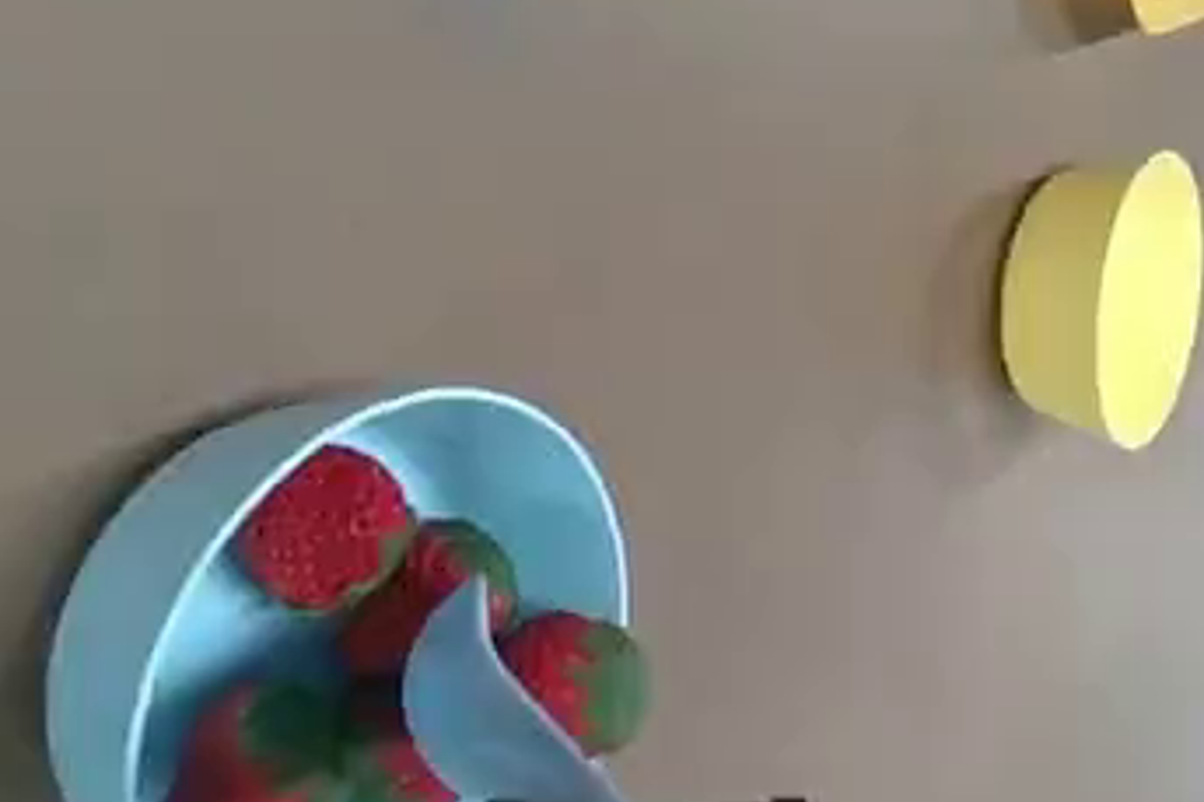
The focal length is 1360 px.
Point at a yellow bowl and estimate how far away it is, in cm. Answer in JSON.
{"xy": [1107, 250], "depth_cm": 48.9}
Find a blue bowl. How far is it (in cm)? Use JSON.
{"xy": [166, 621], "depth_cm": 21.4}
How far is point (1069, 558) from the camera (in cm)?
64.1
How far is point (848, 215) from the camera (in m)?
0.432
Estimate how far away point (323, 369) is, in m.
0.279
